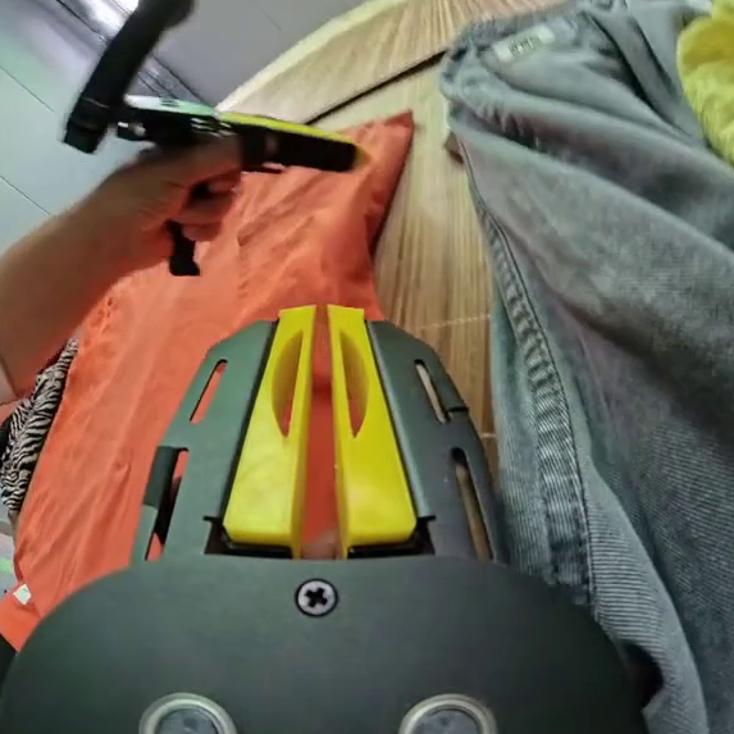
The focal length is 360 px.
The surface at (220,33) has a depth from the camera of 1.243 m.
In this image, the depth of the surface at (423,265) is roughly 0.221 m.
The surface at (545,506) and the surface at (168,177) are 0.221 m apart.
